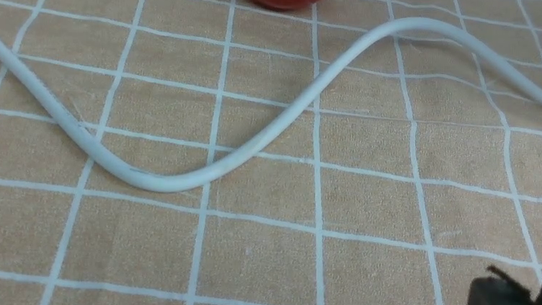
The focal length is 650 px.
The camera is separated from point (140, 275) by 22.1 cm.
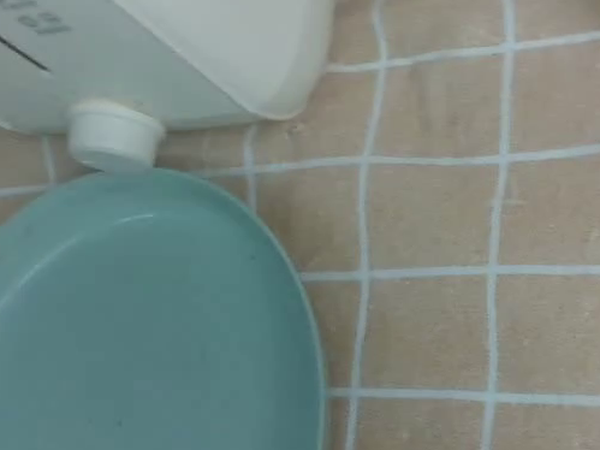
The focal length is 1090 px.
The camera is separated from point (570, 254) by 32.4 cm.
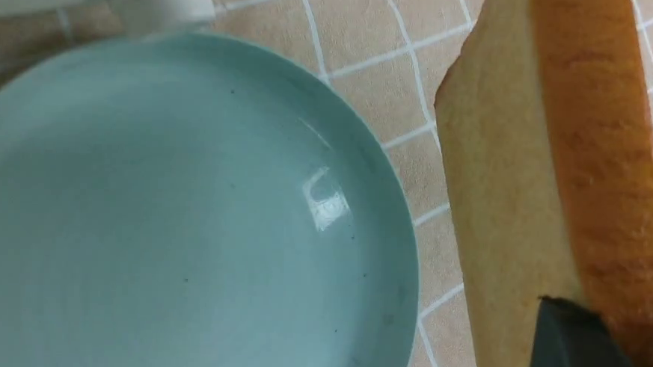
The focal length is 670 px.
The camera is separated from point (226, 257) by 26.5 cm.
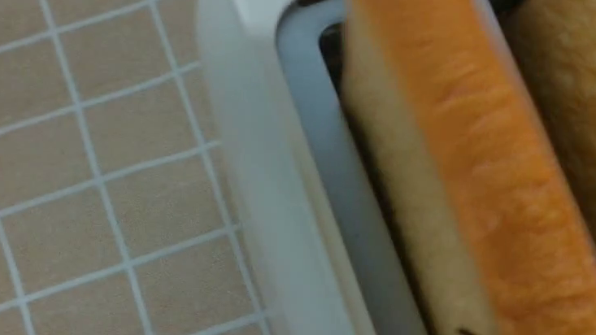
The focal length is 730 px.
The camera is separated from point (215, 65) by 16.6 cm.
